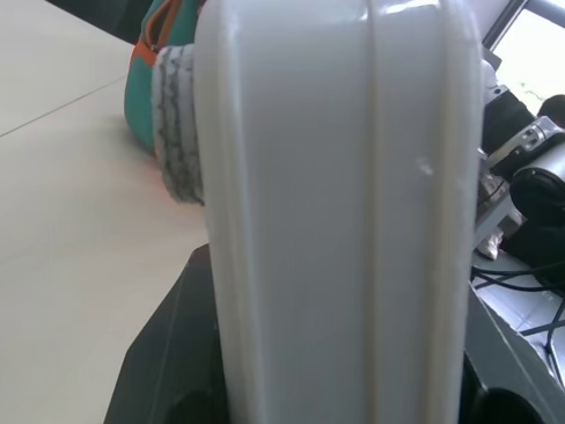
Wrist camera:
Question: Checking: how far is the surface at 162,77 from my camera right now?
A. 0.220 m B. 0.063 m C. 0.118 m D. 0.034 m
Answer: B

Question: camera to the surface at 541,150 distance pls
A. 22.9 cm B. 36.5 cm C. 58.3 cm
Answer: B

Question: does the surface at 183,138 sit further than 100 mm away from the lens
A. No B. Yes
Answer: A

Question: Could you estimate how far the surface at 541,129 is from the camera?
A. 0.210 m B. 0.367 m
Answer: B

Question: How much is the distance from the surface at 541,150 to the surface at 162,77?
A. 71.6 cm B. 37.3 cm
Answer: B

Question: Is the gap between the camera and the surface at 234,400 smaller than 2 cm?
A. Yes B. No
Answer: B

